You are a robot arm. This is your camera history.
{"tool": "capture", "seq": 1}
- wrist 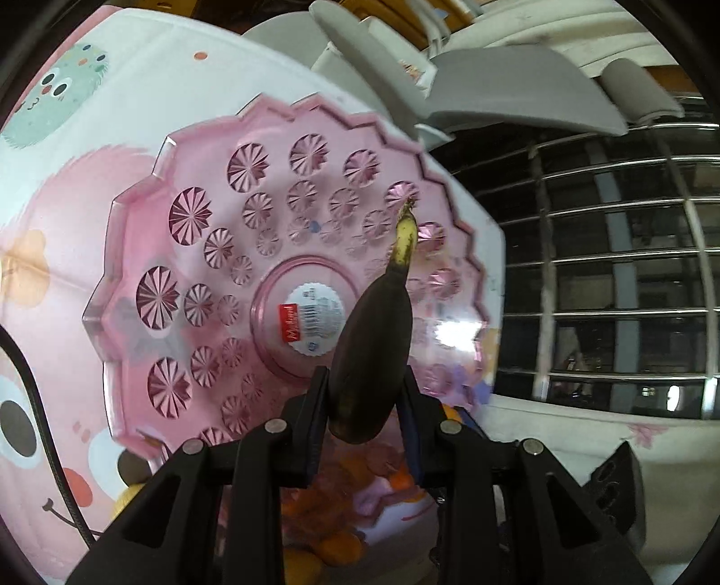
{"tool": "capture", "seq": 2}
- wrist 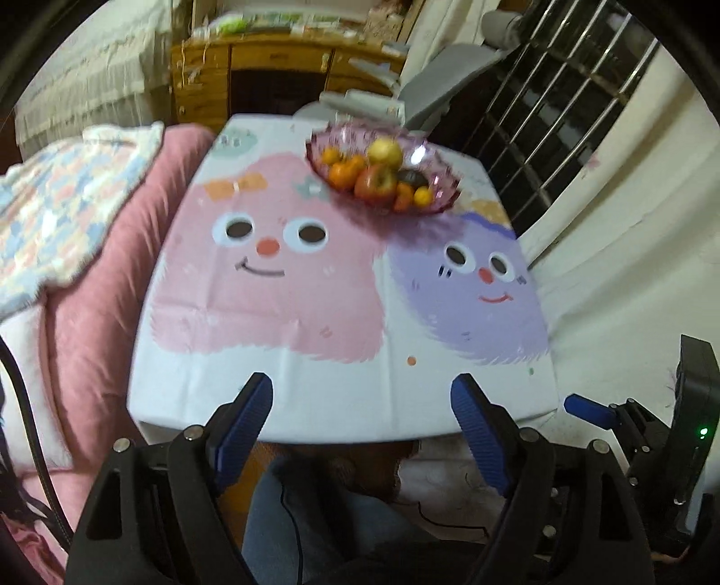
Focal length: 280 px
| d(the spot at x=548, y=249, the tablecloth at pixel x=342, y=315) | 17.8 in |
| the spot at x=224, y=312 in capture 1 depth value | 6.2 in |
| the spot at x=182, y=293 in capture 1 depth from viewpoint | 4.7 in |
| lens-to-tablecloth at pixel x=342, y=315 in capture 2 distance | 14.2 in |
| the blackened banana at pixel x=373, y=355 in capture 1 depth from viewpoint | 3.3 in |
